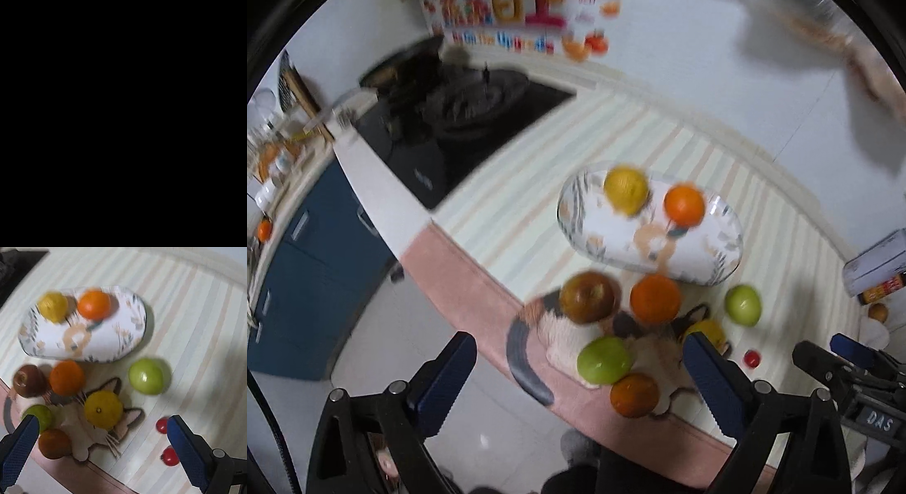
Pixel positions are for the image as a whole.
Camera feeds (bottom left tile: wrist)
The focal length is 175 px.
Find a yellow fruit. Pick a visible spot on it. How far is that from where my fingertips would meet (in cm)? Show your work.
Where the fingertips would meet: at (103, 417), depth ~ 12.9 cm
Yellow fruit: at (102, 409), depth ~ 24.0 cm
Ahead = object depth - fingertip depth = 24.0 - 12.9 = 11.1 cm
Right of the fingertips ~ 0.0 cm
Down from the fingertips ~ 2.0 cm
Total distance = sqrt(ahead**2 + right**2 + down**2) = sqrt(11.1**2 + 0.0**2 + 2.0**2) = 11.3 cm
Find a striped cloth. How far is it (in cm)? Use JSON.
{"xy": [216, 347], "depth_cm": 26.5}
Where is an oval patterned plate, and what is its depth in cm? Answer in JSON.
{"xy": [126, 335], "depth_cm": 30.8}
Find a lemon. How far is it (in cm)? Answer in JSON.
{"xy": [53, 307], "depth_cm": 31.2}
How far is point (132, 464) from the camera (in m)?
0.253
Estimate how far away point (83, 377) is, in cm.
29.5
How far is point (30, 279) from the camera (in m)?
0.455
